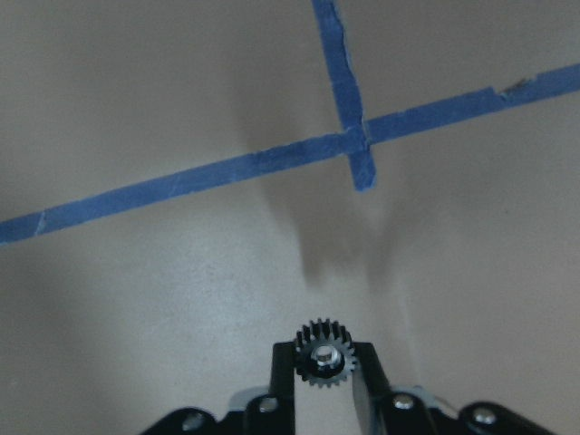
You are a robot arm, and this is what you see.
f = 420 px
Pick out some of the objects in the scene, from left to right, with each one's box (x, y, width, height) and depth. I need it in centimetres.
1. blue tape: [0, 131, 361, 114]; 17.1 cm
2. blue tape: [312, 0, 64, 191]; 16.1 cm
3. blue tape: [368, 64, 212, 81]; 15.9 cm

